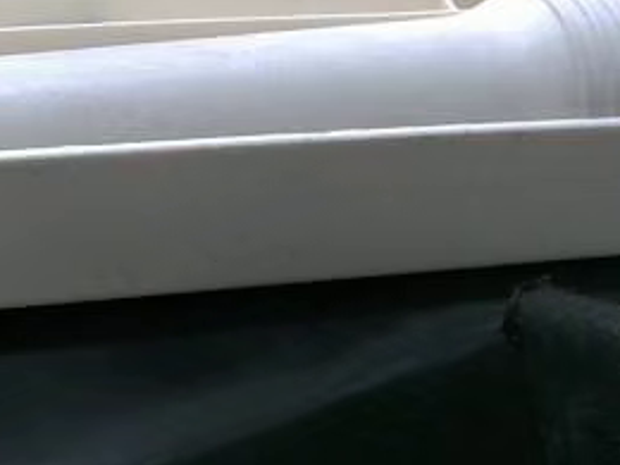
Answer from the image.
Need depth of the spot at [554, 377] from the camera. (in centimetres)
9.9 cm
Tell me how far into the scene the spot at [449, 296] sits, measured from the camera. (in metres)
0.188 m
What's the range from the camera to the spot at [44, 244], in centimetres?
17.0 cm
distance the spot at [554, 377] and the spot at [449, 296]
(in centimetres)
8.9 cm
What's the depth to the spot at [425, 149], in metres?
0.184 m
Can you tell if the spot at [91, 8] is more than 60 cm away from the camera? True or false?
false
